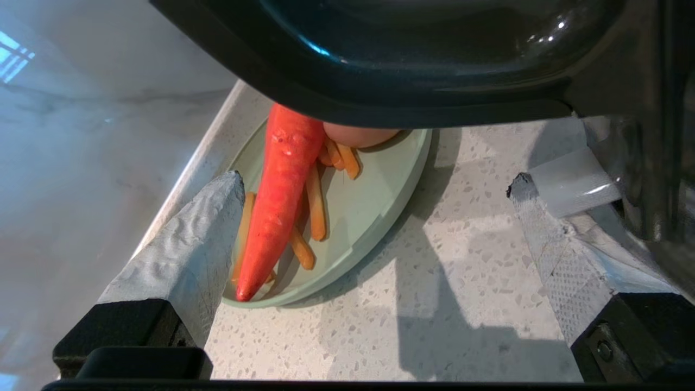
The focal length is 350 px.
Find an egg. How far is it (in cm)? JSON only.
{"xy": [358, 137], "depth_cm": 22.1}
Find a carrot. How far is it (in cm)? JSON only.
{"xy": [295, 134], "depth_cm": 23.5}
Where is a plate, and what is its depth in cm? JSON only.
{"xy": [365, 200], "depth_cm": 21.7}
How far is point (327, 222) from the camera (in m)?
0.228
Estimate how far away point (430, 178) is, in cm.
19.8
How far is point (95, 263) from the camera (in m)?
0.287
